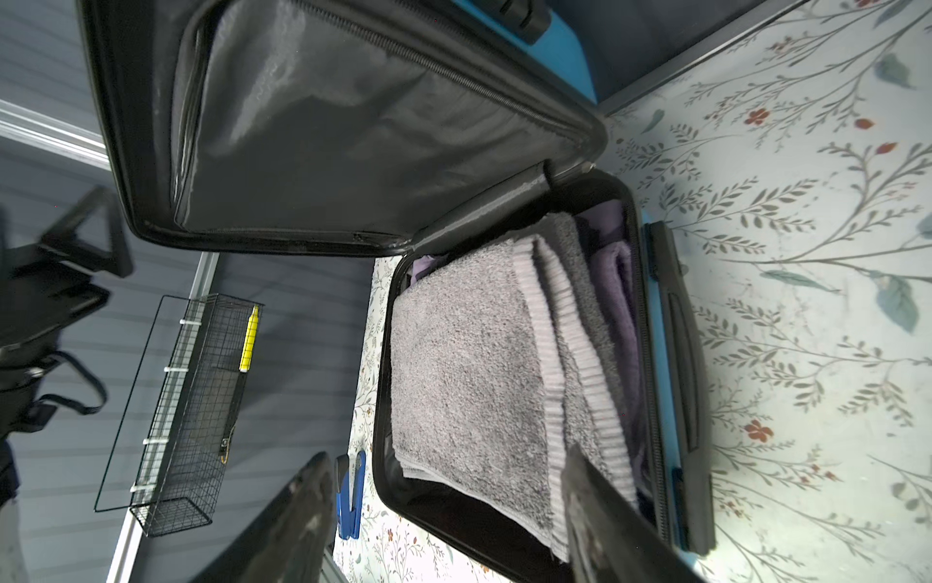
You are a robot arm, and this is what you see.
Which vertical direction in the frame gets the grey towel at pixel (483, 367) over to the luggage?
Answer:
up
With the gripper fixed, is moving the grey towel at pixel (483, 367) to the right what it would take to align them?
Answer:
nope
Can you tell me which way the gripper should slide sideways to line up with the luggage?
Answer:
left
